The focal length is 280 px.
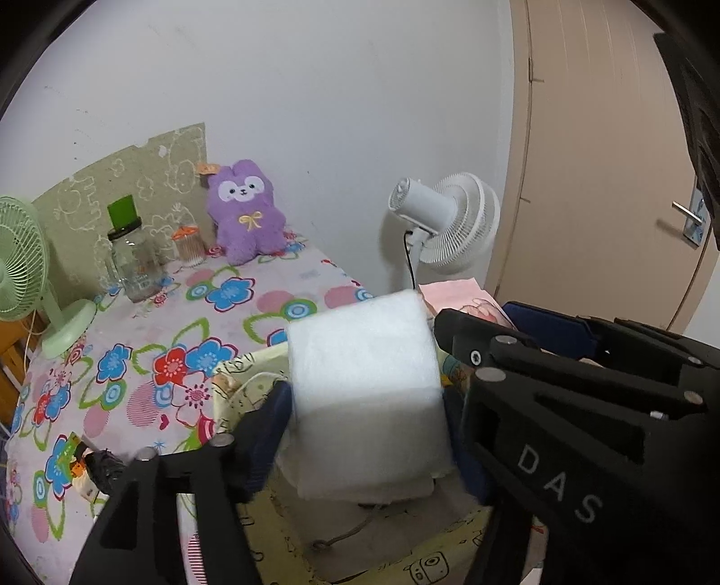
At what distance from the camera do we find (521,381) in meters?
0.052

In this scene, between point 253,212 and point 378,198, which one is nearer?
point 253,212

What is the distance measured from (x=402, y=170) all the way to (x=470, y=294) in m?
0.717

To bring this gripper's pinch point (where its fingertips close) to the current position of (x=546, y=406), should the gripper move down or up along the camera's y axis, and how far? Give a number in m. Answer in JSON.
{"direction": "up", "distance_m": 0.016}

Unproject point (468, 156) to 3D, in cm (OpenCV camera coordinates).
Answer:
(37.4, -56.1, 81.8)

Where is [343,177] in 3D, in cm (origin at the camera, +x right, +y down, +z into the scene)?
(-5.0, -35.1, 64.8)

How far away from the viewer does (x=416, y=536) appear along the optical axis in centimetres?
14.7

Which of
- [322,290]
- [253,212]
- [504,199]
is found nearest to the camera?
[322,290]

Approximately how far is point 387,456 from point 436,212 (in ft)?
2.086

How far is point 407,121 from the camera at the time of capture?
637mm

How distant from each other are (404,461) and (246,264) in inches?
18.23

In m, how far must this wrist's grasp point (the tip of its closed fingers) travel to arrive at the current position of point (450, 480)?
0.126

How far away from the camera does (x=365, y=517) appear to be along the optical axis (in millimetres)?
159

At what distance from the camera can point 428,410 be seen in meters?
0.102

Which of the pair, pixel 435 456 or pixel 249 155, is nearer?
pixel 435 456

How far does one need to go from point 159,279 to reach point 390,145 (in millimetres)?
651

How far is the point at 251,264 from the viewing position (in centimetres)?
47.1

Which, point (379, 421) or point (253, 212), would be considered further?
point (253, 212)

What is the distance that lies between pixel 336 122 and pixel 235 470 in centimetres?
70.3

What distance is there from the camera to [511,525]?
0.042 m

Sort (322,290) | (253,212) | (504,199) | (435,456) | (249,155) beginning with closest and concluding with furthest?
(435,456), (322,290), (253,212), (249,155), (504,199)

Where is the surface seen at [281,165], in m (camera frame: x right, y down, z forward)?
(-0.186, -0.339, 0.547)

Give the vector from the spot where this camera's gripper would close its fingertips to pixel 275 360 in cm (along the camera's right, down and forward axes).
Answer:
(-5.5, -0.6, 3.7)

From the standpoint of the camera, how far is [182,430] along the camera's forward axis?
8.44 inches

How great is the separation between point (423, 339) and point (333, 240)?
2.193 feet

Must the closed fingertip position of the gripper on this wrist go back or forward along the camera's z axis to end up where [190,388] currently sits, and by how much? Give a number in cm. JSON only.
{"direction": "forward", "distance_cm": 12.4}

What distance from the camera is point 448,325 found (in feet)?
0.381
